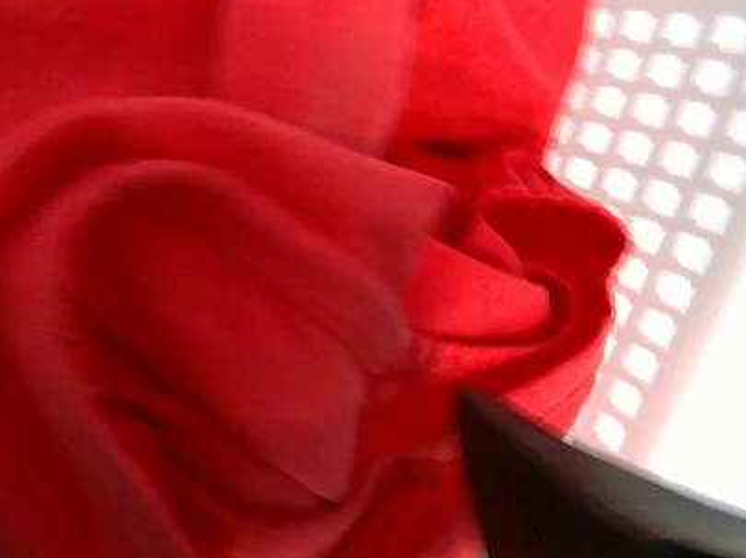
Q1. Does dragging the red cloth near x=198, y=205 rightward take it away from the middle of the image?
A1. No

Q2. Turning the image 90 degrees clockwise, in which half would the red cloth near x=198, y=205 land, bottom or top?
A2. Top

